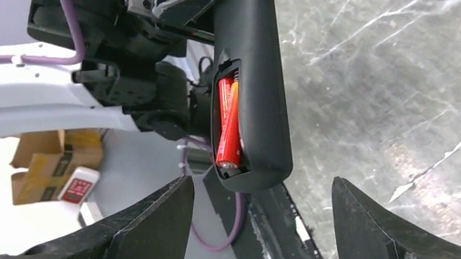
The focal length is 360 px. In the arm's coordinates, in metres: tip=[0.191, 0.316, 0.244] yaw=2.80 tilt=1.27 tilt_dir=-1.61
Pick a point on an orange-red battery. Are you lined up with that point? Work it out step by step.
Orange-red battery: pixel (230, 147)
Spot straight below the gripper: (454, 213)
Error right in the image ~ -0.020 m
Error up in the image ~ 0.020 m
Image right, in the arm's axes = (cos(yaw), sin(yaw)) = (cos(2.80), sin(2.80)) = (-0.942, 0.335)
Image up, in the arm's axes = (-sin(yaw), cos(yaw)) = (-0.335, -0.942)
Move = error right * image right + error up * image up = -0.020 * (-0.942, 0.335) + 0.020 * (-0.335, -0.942) = (0.012, -0.026) m
New position = tip + move = (0.191, 0.316) + (0.012, -0.026) = (0.203, 0.290) m
Length of the move = sqrt(0.012**2 + (-0.026)**2) = 0.029 m
Lined up (within 0.02 m)? 0.029 >= 0.02, so no
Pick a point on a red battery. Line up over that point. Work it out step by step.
Red battery: pixel (226, 82)
Spot straight below the gripper: (454, 213)
Error right in the image ~ -0.028 m
Error up in the image ~ 0.056 m
Image right, in the arm's axes = (cos(yaw), sin(yaw)) = (cos(2.80), sin(2.80)) = (-0.942, 0.335)
Image up, in the arm's axes = (-sin(yaw), cos(yaw)) = (-0.335, -0.942)
Move = error right * image right + error up * image up = -0.028 * (-0.942, 0.335) + 0.056 * (-0.335, -0.942) = (0.008, -0.062) m
New position = tip + move = (0.191, 0.316) + (0.008, -0.062) = (0.199, 0.254) m
Length of the move = sqrt(0.008**2 + (-0.062)**2) = 0.063 m
Already lined up (within 0.02 m)? 0.063 >= 0.02, so no
